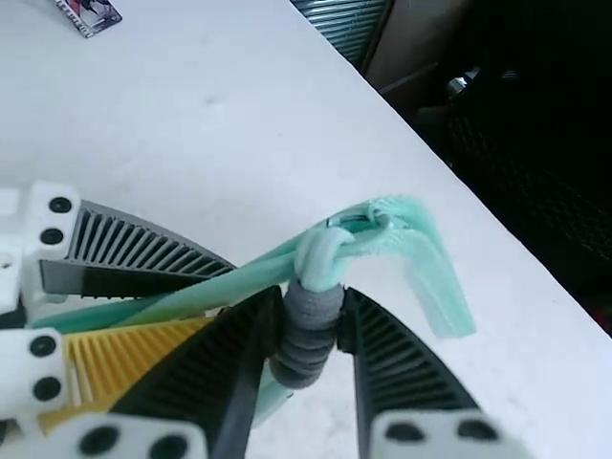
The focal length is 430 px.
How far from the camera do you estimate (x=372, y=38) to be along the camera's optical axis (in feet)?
3.303

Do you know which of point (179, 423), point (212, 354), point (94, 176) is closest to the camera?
point (179, 423)

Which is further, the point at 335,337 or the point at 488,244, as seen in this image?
the point at 488,244

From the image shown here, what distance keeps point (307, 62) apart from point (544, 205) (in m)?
0.439

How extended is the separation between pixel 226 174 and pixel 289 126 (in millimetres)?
93

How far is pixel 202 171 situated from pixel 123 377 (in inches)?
10.81

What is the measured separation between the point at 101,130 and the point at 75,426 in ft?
1.110

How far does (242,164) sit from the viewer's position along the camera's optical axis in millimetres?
391

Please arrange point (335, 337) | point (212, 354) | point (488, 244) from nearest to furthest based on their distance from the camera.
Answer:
point (212, 354), point (335, 337), point (488, 244)

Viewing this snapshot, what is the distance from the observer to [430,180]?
1.514 ft

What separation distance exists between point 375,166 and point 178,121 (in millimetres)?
196

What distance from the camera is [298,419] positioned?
29.8 cm

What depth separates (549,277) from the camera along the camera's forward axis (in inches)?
17.54

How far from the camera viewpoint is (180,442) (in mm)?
71

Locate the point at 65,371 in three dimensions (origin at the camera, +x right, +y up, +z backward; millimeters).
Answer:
(-65, -36, -111)

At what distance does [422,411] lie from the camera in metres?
0.082

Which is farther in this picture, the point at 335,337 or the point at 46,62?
the point at 46,62

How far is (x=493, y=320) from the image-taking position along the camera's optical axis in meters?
0.395

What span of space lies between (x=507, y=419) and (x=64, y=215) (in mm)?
355

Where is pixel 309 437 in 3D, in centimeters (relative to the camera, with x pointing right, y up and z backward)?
(-0.5, -14.1, -29.4)

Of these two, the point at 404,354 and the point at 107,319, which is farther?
the point at 107,319

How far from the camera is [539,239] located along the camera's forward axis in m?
0.713

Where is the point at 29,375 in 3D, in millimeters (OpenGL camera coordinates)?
(-71, -36, -106)
